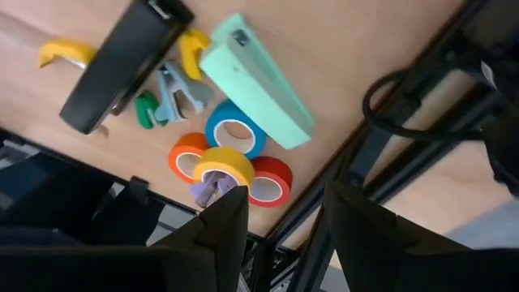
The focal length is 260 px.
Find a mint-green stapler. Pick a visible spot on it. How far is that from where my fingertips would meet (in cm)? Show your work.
Where the fingertips would meet: pixel (285, 193), depth: about 10.9 cm
Mint-green stapler: pixel (238, 64), depth: about 18.1 cm
Forward = object depth - fingertip depth = 18.1 - 10.9 = 7.2 cm
Right of the fingertips: about -2.5 cm
Down from the fingertips: about -7.6 cm
Distance = sqrt(forward^2 + right^2 + down^2) = sqrt(7.2^2 + (-2.5)^2 + (-7.6)^2) = 10.8 cm
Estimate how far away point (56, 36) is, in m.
0.256
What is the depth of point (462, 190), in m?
0.268
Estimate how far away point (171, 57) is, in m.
0.245
